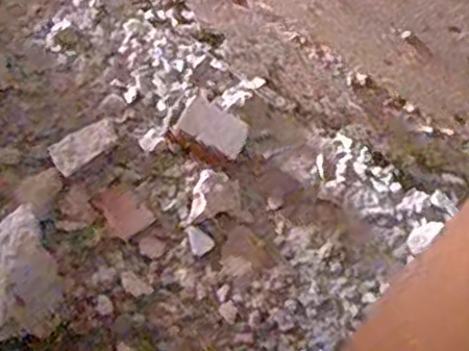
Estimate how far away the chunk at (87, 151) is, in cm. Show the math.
Opposite edges: (53, 165), (114, 126)
Real size ~ 6.9 cm
Apparent size = sqrt((114 - 53)**2 + (165 - 126)**2) = 72 px
Focal length ~ 710 px
Depth = focal length * real size / apparent size = 710 * 6.9 / 72 = 68.0 cm
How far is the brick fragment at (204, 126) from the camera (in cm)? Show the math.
Opposite edges: (180, 114), (241, 152)
Real size ~ 6.8 cm
Apparent size = sqrt((241 - 180)**2 + (152 - 114)**2) = 72 px
Depth = focal length * real size / apparent size = 710 * 6.8 / 72 = 67.1 cm
